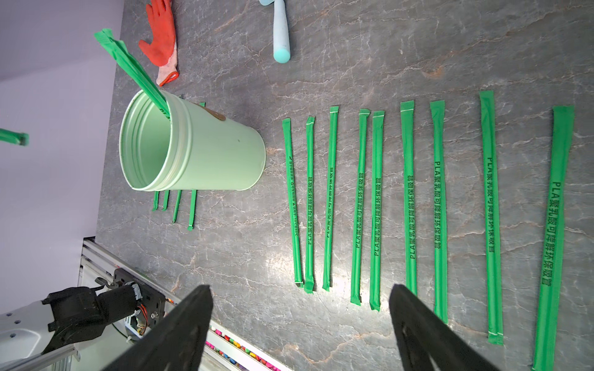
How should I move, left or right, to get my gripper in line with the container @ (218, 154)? left
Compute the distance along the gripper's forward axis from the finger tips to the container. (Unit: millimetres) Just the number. 180
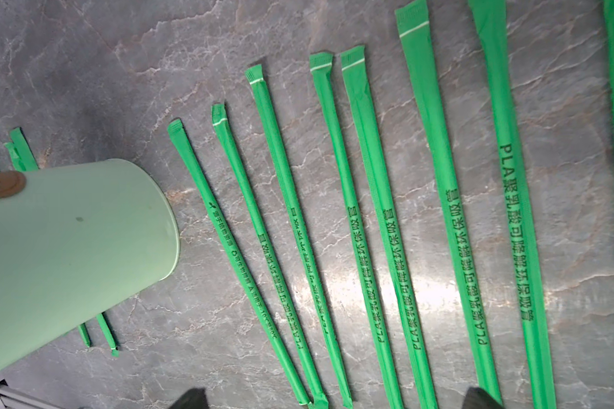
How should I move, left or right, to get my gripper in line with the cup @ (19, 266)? left
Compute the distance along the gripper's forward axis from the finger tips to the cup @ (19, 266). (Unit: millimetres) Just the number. 73
